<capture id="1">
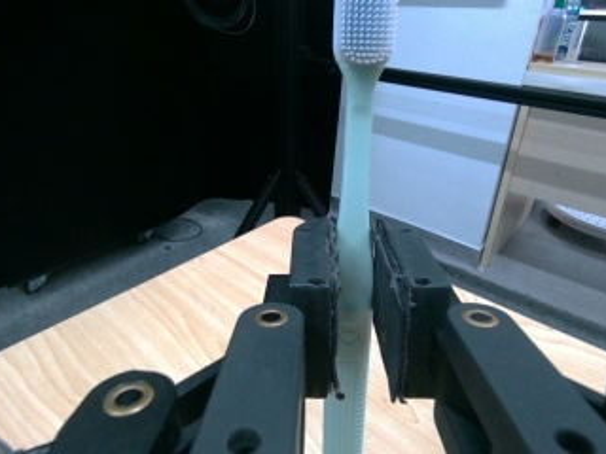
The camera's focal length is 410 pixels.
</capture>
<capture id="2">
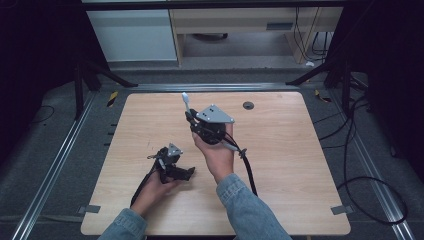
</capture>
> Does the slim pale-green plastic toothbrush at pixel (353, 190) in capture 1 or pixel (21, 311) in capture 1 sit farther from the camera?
pixel (21, 311) in capture 1
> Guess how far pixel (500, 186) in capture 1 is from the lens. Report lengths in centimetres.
142
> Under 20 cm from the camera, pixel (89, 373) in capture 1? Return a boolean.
false
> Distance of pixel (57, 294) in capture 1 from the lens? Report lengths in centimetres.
149
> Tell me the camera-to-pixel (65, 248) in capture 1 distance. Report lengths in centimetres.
138
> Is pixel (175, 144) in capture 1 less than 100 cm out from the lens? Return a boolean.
false
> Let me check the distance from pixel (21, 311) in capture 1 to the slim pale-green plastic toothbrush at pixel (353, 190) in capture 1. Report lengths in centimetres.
164
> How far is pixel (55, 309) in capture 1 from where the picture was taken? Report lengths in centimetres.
142
